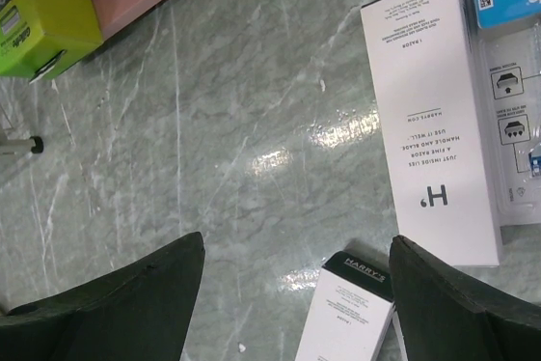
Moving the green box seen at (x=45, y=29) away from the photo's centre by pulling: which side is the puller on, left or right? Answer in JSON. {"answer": "left"}
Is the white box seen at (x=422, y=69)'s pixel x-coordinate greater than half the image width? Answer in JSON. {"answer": "yes"}
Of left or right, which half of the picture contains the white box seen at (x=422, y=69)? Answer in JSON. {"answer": "right"}
